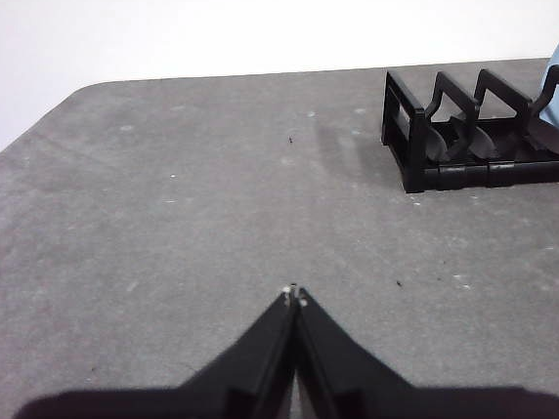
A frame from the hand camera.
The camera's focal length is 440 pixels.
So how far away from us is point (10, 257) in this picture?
approx. 35.6 cm
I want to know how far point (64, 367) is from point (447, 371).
approx. 21.8 cm
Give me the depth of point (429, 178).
approx. 39.7 cm
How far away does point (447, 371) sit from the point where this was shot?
approx. 24.2 cm
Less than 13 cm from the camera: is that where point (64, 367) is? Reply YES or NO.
NO
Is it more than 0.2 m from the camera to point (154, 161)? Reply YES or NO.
YES
